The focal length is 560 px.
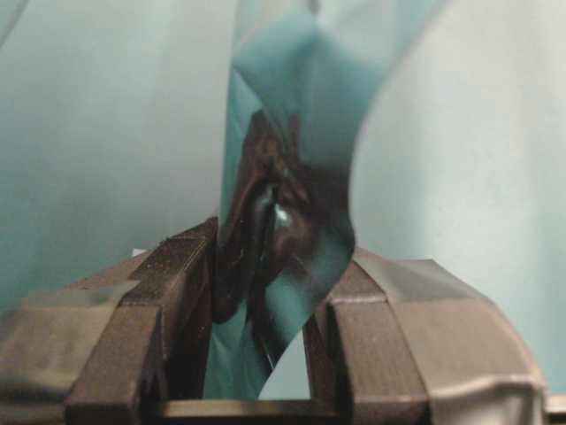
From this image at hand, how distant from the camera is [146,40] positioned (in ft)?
0.619

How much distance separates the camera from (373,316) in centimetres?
7.6

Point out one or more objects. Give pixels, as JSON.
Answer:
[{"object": "silver zip bag", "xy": [283, 213]}]

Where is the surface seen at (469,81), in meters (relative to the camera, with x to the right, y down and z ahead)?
(0.070, -0.046, 0.200)

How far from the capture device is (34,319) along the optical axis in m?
0.076

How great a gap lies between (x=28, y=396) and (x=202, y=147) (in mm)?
117

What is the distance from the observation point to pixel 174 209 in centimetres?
16.5

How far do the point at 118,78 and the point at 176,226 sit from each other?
5.5 cm

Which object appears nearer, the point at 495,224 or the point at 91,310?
the point at 91,310

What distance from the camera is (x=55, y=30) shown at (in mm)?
185

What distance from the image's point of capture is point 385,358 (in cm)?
6.8

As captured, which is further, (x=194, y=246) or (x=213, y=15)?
(x=213, y=15)

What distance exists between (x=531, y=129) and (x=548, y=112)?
0.036 feet

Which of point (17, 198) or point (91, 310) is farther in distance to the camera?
point (17, 198)

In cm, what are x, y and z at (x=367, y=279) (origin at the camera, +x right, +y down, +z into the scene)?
(1.5, 1.1, 8.7)

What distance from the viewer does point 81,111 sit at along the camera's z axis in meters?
0.175

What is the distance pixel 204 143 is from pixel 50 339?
0.110 m

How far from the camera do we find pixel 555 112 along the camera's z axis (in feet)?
0.650
